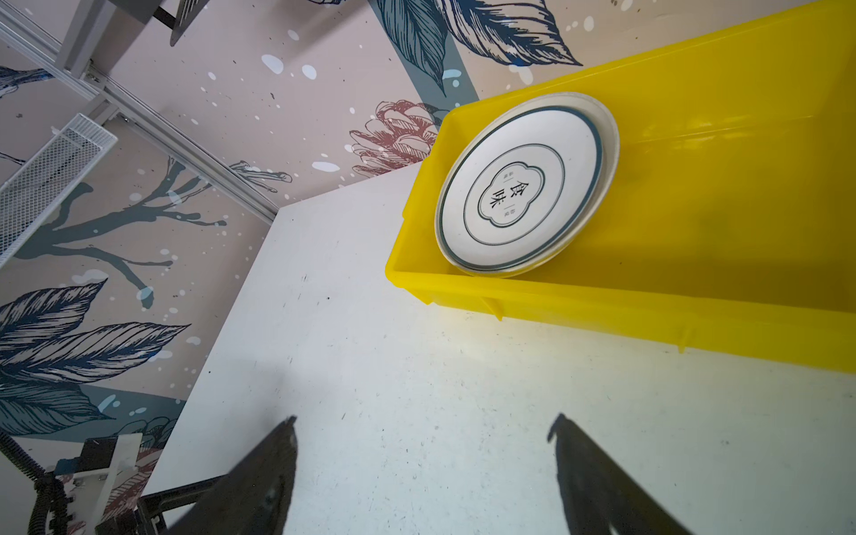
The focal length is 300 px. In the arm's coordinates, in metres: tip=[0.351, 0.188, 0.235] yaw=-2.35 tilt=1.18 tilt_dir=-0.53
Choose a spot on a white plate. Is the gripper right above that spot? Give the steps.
White plate: at (530, 175)
Spot straight below the gripper: (563, 475)
Offset right in the image: about 0.047 m, after correcting for the viewing angle (in raw pixels, the point is left of the landing spot)
Offset up in the image: about 0.239 m
Image right, in the arm's axes = (cos(yaw), sin(yaw)) = (cos(-2.35), sin(-2.35)) = (-0.703, -0.711)
Image up, in the arm's axes = (-sin(yaw), cos(yaw)) = (0.711, -0.703)
Move = offset right * image right + offset up * image up = 0.047 * (-0.703, -0.711) + 0.239 * (0.711, -0.703) = (0.137, -0.201) m
Target = tip + move = (0.351, 0.188) + (0.137, -0.201) = (0.488, -0.013) m
Distance to move = sqrt(0.137^2 + (-0.201)^2) = 0.243 m
Lined up (within 0.02 m)? 0.243 >= 0.02, so no
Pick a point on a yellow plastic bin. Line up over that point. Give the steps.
Yellow plastic bin: at (711, 257)
Spot straight below the gripper: (563, 475)
Offset right in the image: about 0.164 m
Offset up in the image: about 0.140 m
Image right, in the arm's axes = (cos(yaw), sin(yaw)) = (cos(-2.35), sin(-2.35)) = (-0.703, -0.711)
Image up, in the arm's axes = (-sin(yaw), cos(yaw)) = (0.711, -0.703)
Move = offset right * image right + offset up * image up = 0.164 * (-0.703, -0.711) + 0.140 * (0.711, -0.703) = (-0.016, -0.215) m
Target = tip + move = (0.351, 0.188) + (-0.016, -0.215) = (0.335, -0.027) m
Distance to move = sqrt((-0.016)^2 + (-0.215)^2) = 0.216 m
Lined up already (within 0.02 m)? 0.216 >= 0.02, so no
